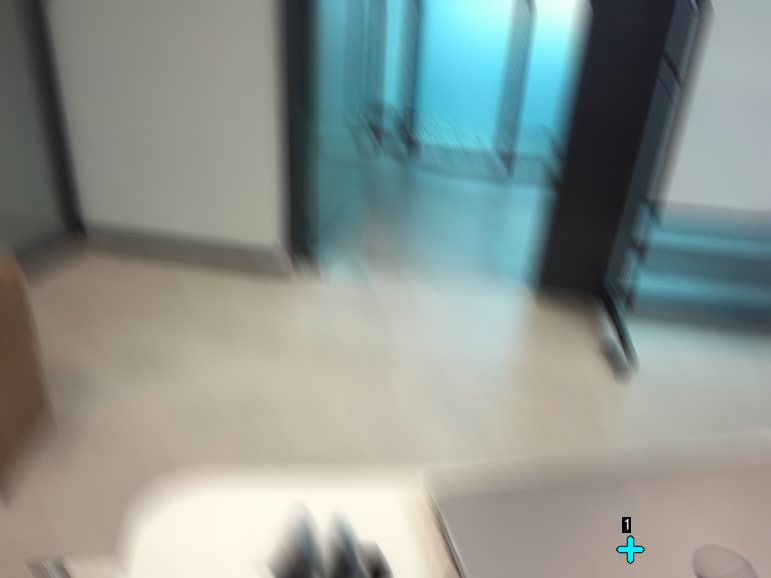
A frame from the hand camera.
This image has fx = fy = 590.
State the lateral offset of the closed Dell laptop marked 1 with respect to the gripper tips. 167 millimetres right
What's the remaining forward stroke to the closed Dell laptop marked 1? About 198 millimetres
